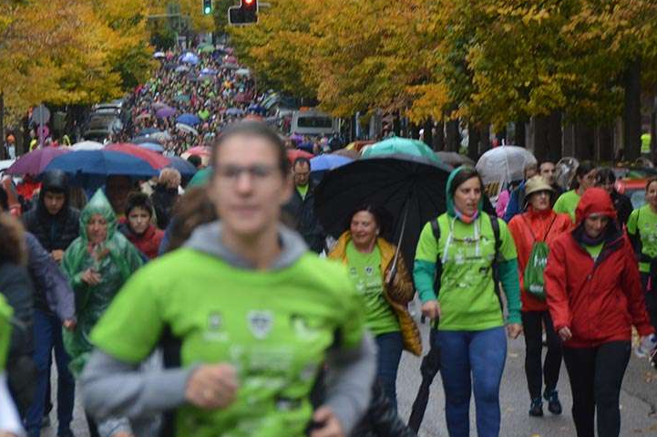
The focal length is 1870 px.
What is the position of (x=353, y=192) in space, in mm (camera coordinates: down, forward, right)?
(-158, 11533, 152)

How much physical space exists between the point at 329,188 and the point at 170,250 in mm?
4163

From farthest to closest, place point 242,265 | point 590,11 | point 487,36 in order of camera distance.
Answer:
1. point 487,36
2. point 590,11
3. point 242,265

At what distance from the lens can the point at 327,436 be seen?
4388 millimetres

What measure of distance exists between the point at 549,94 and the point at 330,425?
30.8 m

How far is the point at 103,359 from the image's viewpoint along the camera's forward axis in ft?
14.1

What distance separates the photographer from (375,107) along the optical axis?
179 feet

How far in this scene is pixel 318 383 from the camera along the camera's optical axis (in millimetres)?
4704

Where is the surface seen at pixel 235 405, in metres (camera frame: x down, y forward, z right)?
(0.42, 4.24, -0.21)

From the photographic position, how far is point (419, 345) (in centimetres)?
1082

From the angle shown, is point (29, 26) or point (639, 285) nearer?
point (639, 285)

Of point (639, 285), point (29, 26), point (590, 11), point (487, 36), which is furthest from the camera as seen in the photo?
point (29, 26)

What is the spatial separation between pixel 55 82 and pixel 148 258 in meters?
44.6

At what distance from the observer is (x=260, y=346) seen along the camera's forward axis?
4.22 metres

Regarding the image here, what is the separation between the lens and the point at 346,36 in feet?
164

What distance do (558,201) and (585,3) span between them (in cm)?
1204

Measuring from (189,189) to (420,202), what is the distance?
16.2 feet

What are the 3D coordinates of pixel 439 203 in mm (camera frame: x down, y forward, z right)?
(-95, 12158, 724)

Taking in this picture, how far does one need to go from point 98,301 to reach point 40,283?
1287mm

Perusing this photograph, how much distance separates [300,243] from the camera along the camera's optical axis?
4410 millimetres

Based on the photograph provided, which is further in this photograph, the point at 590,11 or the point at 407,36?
the point at 407,36

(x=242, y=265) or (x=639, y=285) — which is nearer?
(x=242, y=265)

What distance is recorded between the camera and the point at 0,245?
22.9 ft
